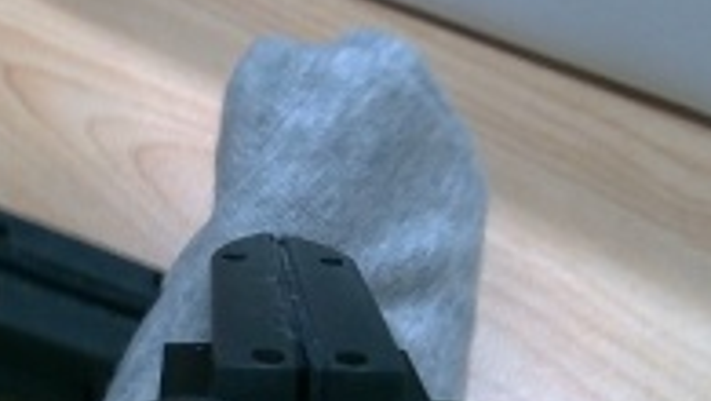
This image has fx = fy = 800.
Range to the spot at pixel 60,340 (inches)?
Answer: 4.3 inches
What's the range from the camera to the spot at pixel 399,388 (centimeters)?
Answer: 7.3 centimeters
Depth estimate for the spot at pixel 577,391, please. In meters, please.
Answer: 0.140 meters
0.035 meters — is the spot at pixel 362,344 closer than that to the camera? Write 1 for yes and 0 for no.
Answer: 0
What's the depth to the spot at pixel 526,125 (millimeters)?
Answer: 180 millimeters
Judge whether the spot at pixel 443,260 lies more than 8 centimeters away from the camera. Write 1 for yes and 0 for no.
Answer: 1
